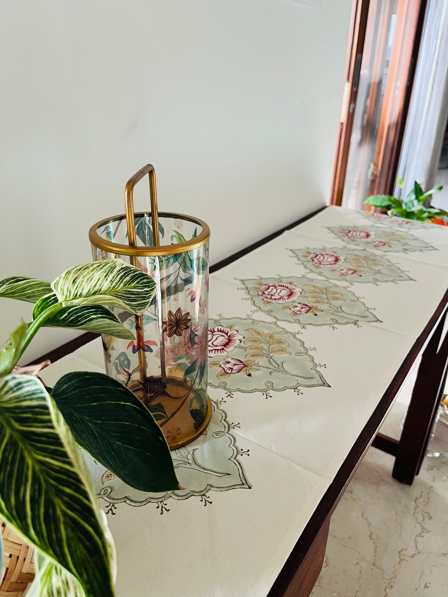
What's the minimum gripper opening that fits around the glass lantern at [168, 315]? Give it in centimeters.
12.9
What size is the brass rim of lantern at [149, 249] along its longest edge? Give it in centimeters.
12.9
What would a ruler say the glass lantern at [168, 315] is, lengthwise? Give it in centimeters.
34.2
Give me a length estimate for the green leaf at [116, 430]. Give it in centimeters.
13.3
Kindly provide the distance between the brass rim of lantern at [149, 249] and the glass lantern at [168, 315]. Give it in centimeters.
10.0
